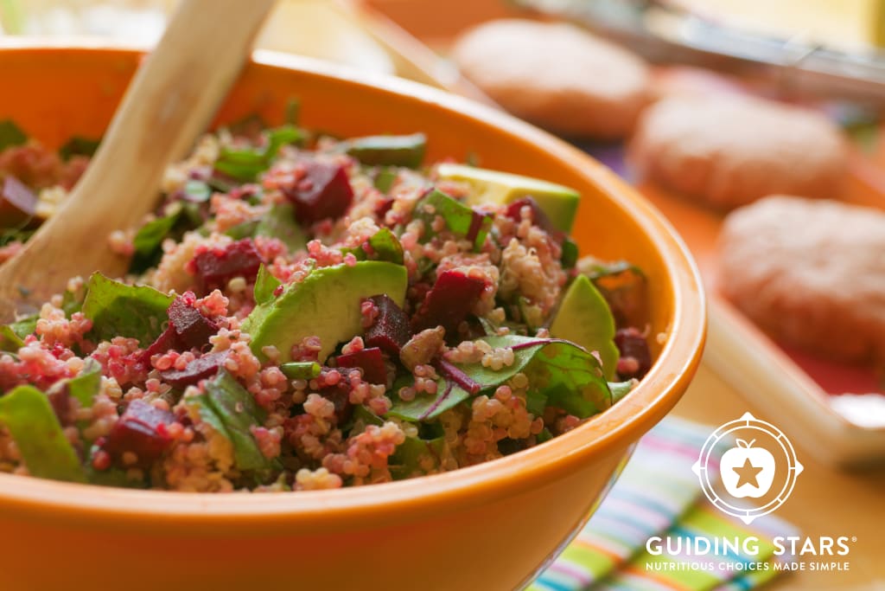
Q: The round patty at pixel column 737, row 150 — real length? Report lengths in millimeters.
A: 110
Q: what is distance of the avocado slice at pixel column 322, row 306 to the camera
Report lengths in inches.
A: 15.3
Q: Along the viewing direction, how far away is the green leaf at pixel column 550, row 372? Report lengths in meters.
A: 0.391
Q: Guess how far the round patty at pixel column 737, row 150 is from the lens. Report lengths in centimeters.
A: 76.0
